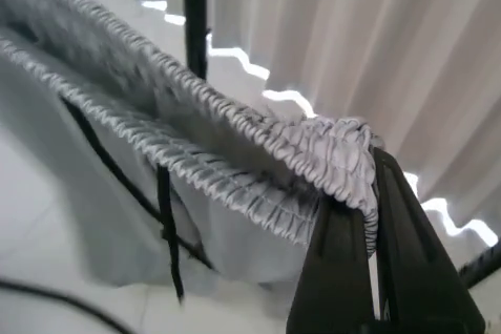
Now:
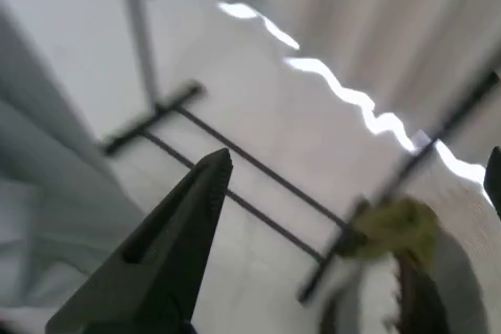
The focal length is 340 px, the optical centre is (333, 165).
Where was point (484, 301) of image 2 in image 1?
out of view
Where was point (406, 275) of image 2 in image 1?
out of view
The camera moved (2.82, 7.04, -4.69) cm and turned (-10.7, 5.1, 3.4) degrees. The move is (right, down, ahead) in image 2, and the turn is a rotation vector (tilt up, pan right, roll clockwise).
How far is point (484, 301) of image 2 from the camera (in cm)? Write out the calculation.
Match in image 1: out of view, so can't triangulate
Depth by eye ≈ 78.2 cm
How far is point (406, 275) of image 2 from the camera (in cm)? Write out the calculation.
Match in image 1: out of view, so can't triangulate
Depth by eye ≈ 57.1 cm
